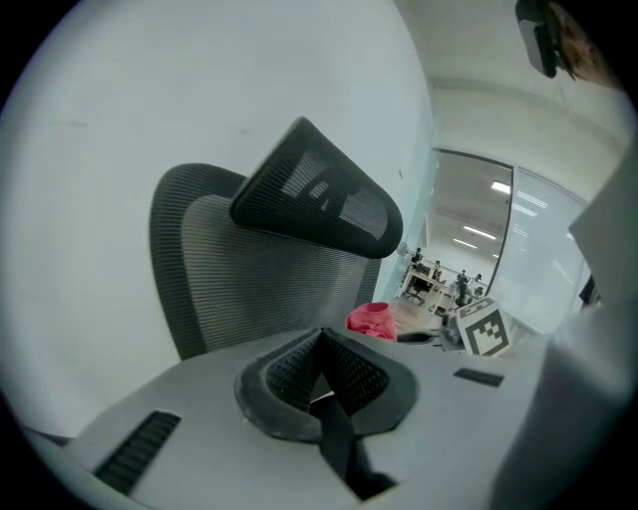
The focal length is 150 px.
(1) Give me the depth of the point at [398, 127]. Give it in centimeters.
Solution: 56.2 centimeters.
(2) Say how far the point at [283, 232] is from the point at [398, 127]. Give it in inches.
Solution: 32.5 inches.
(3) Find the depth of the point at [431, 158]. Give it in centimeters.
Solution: 119.1 centimeters.
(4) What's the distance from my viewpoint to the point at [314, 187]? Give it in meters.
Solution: 0.202 meters.
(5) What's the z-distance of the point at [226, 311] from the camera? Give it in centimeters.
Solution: 18.1 centimeters.
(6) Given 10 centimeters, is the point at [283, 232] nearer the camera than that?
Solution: No.
